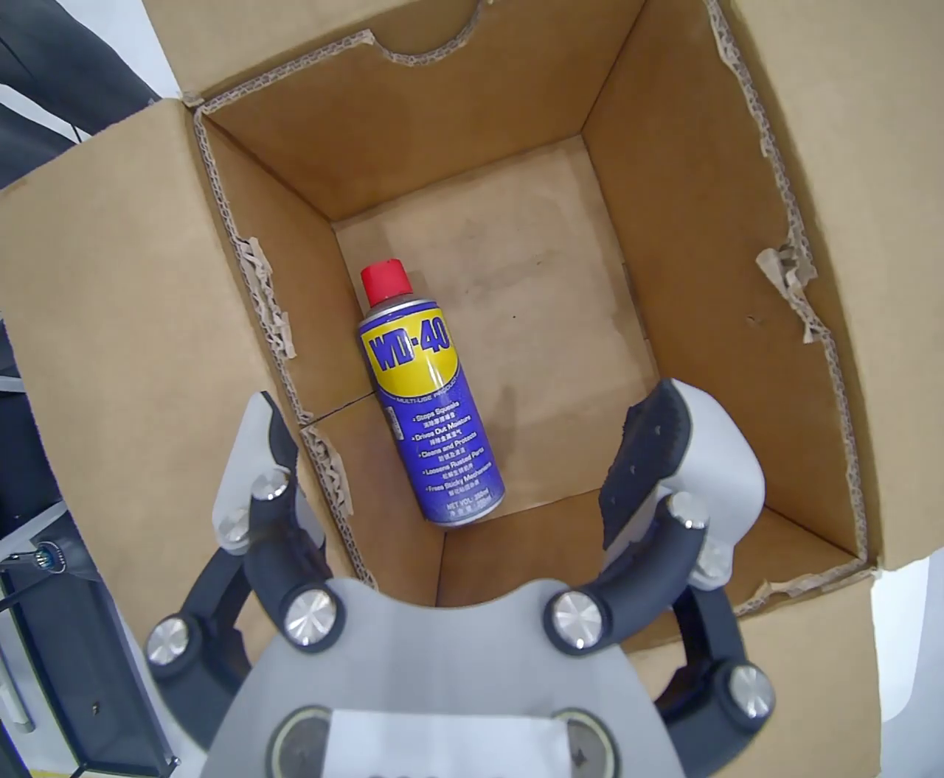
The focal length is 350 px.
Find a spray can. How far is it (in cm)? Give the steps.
Pixel: (428, 398)
Edge pixels: (376, 262), (470, 523)
Size in pixels = sqrt((470 - 376)^2 + (523 - 262)^2) = 277 px
True size ≈ 19.5 cm
Distance = focal length * true size / size in pixels = 350 * 19.5 / 277 = 24.6 cm
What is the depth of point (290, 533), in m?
0.08
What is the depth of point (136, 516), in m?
0.15
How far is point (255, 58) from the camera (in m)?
0.14
